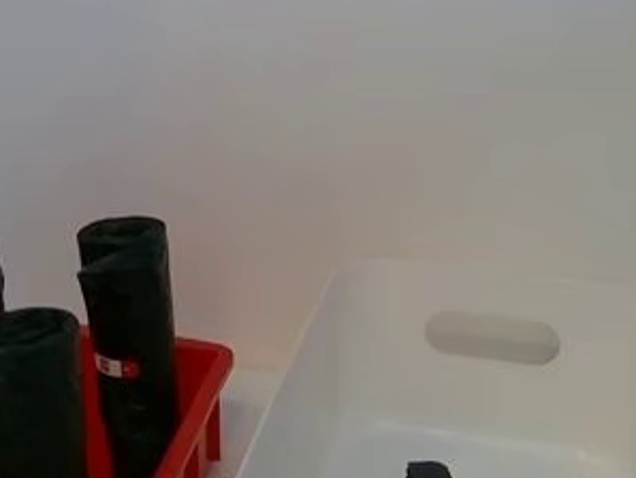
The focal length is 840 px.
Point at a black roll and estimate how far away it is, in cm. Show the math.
Pixel: (124, 252)
Opposite edges: (96, 358), (173, 352)
Apparent size = √((173 - 96)² + (358 - 352)²) = 77 px
Actual size ≈ 4.1 cm
Depth = focal length · actual size / apparent size = 840 · 4.1 / 77 = 44.7 cm
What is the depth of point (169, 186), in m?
0.587
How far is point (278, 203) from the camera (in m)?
0.569
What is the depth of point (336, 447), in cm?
51.7
